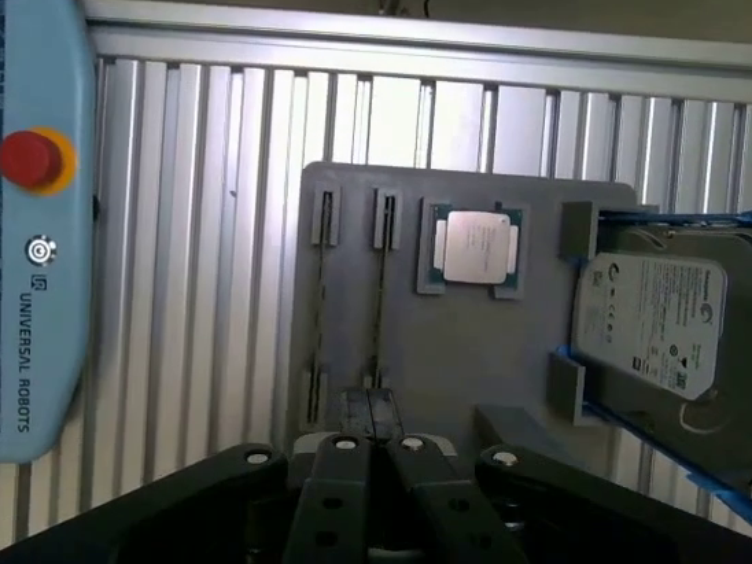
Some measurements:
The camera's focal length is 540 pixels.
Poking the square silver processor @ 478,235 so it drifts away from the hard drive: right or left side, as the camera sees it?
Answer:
right
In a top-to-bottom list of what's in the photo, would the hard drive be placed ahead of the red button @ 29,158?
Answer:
no
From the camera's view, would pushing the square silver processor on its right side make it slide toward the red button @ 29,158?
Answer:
yes
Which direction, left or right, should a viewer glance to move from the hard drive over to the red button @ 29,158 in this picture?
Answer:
left
